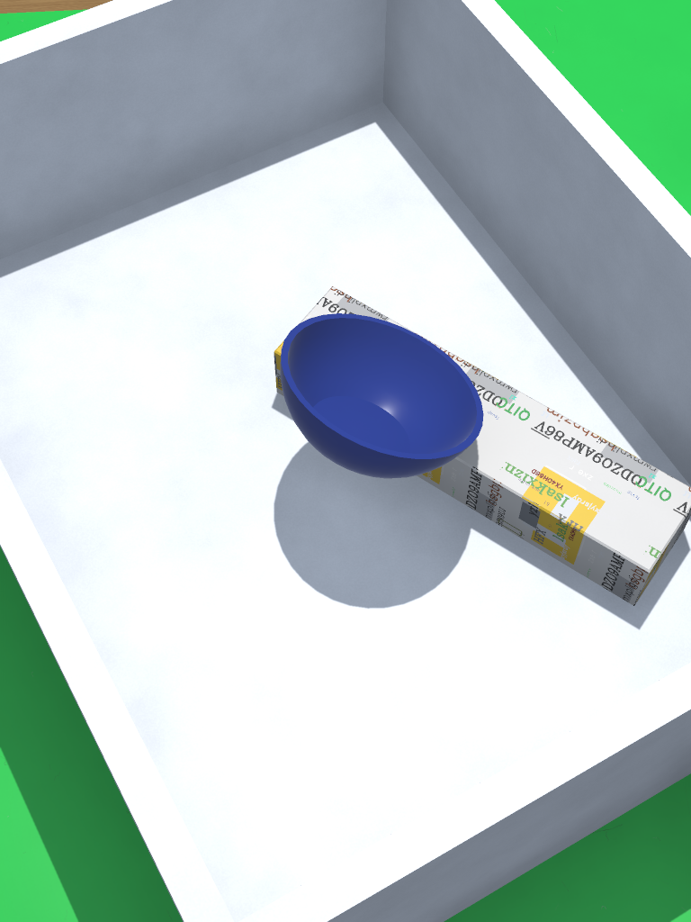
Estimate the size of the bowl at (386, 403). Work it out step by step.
Real span ~ 8.6 cm
Endpoints: (281, 351), (469, 445)
Span in the image = sqrt((469 - 281)**2 + (445 - 351)**2) = 210 px
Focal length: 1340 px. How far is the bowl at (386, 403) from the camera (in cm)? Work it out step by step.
Depth = focal length * real span / span in the image = 1340 * 8.6 / 210 = 54.9 cm
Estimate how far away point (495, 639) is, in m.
0.573
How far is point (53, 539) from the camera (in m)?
0.597
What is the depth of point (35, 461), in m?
0.617
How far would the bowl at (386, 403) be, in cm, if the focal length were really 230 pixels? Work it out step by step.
Depth = focal length * real span / span in the image = 230 * 8.6 / 210 = 9.4 cm
